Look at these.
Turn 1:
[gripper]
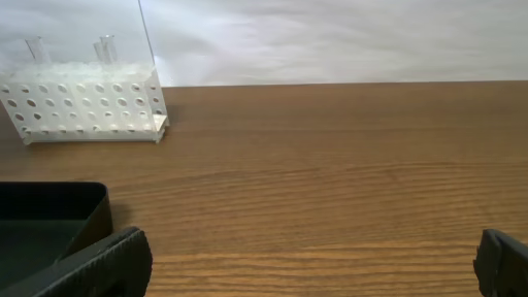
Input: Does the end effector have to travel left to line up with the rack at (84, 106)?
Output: Yes.
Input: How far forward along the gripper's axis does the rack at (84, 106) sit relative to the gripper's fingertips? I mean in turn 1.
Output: Around 12.7 inches.
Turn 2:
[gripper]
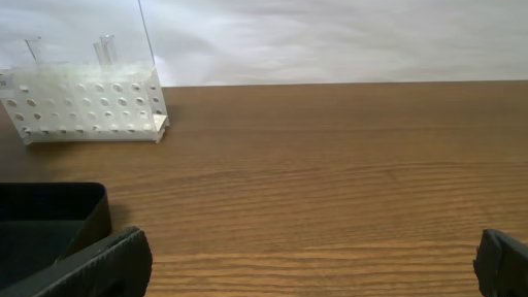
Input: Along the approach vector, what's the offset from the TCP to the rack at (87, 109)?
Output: Around 12.7 inches.
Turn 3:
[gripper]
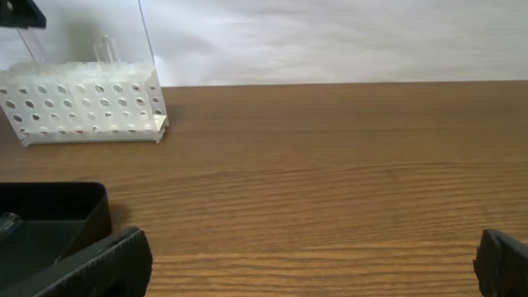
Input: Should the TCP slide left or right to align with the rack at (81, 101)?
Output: Left.
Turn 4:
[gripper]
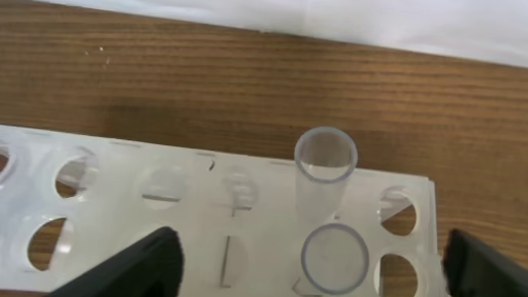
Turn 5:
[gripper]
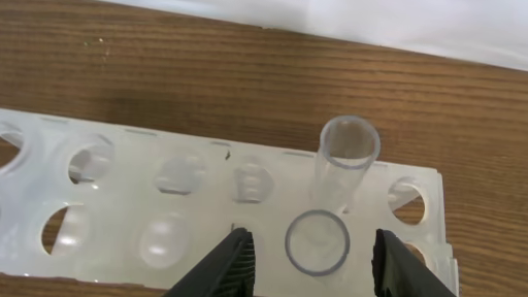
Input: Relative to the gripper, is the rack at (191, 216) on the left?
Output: Yes.
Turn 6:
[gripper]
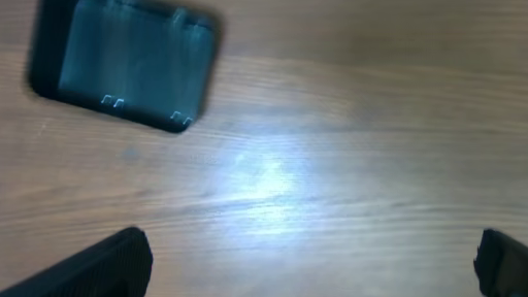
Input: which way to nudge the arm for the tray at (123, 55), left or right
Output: Left.
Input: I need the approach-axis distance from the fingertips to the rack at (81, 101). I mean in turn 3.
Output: Around 12.7 inches.
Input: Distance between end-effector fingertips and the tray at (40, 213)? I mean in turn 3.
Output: Around 14.1 inches.
